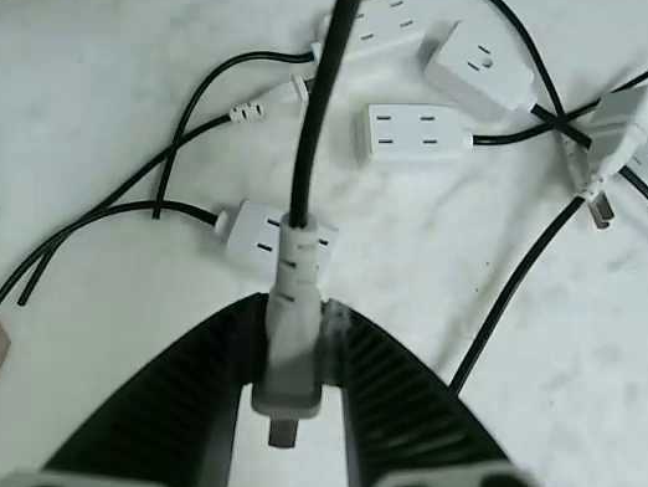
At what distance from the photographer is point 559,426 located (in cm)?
26.5

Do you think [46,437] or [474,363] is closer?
[46,437]

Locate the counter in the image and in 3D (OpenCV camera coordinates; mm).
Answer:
(98,93), at (-111, -74, 273)

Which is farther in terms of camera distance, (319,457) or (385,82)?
(385,82)

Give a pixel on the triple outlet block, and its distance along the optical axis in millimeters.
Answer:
[417, 133], 281 millimeters

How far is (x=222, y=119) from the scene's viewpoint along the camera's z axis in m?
0.276

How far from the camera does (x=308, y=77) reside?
0.953 feet

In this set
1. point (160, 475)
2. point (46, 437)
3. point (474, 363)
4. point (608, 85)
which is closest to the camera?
point (160, 475)

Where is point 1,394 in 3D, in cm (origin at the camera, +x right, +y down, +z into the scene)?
(-13.2, 6.2, 22.9)

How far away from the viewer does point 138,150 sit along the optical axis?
0.268m

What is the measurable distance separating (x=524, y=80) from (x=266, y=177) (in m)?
0.145

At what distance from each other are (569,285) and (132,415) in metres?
0.246

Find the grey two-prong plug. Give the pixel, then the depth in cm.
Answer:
[287, 374], 12.2 cm

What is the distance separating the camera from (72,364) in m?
0.236

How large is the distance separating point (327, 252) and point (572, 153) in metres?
0.142

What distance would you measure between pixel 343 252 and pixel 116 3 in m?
0.177

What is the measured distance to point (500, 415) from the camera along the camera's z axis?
0.859 feet

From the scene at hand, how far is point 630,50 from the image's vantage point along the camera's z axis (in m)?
0.334

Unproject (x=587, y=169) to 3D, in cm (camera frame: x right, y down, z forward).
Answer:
(13.4, -3.8, 29.2)

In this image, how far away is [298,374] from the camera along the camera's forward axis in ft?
0.402
